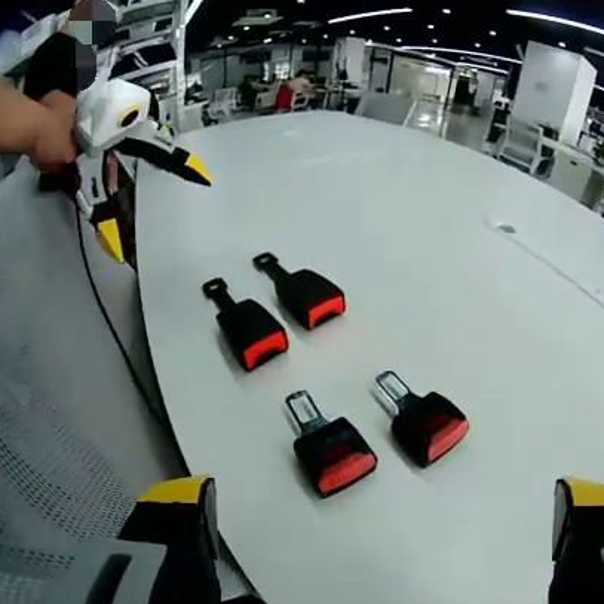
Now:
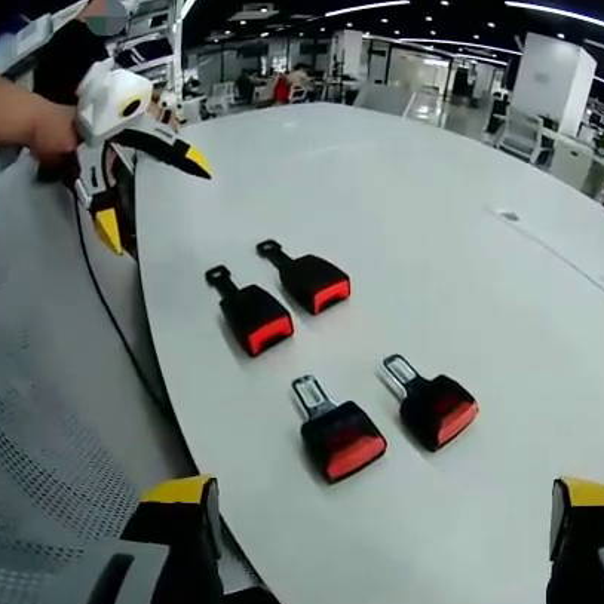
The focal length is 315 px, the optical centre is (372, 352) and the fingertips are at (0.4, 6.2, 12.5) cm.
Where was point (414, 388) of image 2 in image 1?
[406, 404]
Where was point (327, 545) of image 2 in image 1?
[319, 557]
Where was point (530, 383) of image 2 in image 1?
[523, 398]
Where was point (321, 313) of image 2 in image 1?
[316, 329]
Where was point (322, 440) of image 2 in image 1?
[314, 456]
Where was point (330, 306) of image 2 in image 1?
[325, 321]
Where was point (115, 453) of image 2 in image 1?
[113, 464]
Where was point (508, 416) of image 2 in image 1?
[501, 429]
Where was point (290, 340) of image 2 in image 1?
[284, 355]
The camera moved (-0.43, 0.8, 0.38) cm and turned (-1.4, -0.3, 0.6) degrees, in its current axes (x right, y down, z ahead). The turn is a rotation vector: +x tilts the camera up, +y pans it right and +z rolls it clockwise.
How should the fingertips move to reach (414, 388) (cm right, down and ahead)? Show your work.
Same point in image 1: (406, 404)
Lens distortion: small
Without the rotation = (406, 404) rotated by (1.4, 0.3, -0.6) degrees = (408, 396)
Shift in y = 396 - 388 = 8 px, too small to triangulate
Estimated depth: about 26.1 cm
Right of the camera = (x - centre x) * depth / focal length = (414 - 372) * 26.1 / 315 = 3.5 cm
Down from the camera = (y - centre y) * depth / focal length = (388 - 352) * 26.1 / 315 = 3.0 cm
From the fingertips = (right, down, depth) - fingertips = (3.5, 3.0, 26.1) - (0.4, 6.2, 12.5) = (3.1, -3.2, 13.6) cm
Would closing now pinch that exact spot? no
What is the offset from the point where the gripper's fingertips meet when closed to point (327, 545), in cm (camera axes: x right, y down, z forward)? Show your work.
Same point in image 1: (319, 557)
Lens distortion: too large to triangulate
Estimated depth: about 18.5 cm
Right of the camera: about -3.1 cm
Down from the camera: about 13.2 cm
From the fingertips = (right, down, depth) - fingertips = (-3.1, 13.2, 18.5) - (0.4, 6.2, 12.5) = (-3.5, 7.0, 6.0) cm
Would closing now pinch that exact spot? no
